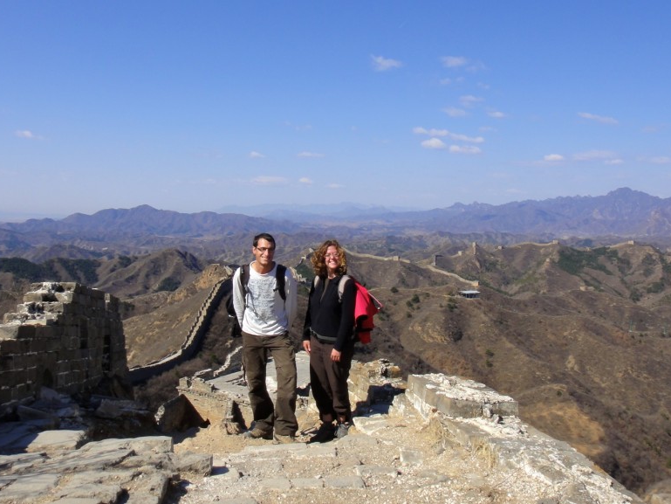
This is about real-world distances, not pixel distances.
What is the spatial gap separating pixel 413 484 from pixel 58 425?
3886mm

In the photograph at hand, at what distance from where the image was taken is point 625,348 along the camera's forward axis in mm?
49587

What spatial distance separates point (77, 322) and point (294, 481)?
490 cm

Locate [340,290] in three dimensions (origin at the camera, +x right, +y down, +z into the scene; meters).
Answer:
(0.05, 0.40, 6.05)

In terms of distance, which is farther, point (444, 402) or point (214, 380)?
point (214, 380)

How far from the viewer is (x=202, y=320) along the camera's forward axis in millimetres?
35174

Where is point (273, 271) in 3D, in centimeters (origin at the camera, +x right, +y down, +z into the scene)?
(-67, 21, 622)

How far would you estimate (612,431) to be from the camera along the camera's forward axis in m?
32.5

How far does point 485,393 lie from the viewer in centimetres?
669

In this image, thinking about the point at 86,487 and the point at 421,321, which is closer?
the point at 86,487

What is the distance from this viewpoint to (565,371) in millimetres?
43268

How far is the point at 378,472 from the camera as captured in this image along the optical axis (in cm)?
484

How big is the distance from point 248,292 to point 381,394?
3304mm

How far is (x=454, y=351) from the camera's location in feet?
148

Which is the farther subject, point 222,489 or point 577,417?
point 577,417

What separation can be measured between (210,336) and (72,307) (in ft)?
85.6

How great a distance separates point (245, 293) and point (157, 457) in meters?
2.04

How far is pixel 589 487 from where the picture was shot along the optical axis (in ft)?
13.8

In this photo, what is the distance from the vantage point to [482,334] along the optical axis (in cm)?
4887

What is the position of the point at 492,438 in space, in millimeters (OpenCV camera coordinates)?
(1417, 1689, 5263)

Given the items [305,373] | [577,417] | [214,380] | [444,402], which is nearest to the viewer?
[444,402]

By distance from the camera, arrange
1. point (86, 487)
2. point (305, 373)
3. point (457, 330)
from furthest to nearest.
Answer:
point (457, 330) → point (305, 373) → point (86, 487)

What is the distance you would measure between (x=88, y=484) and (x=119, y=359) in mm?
6130
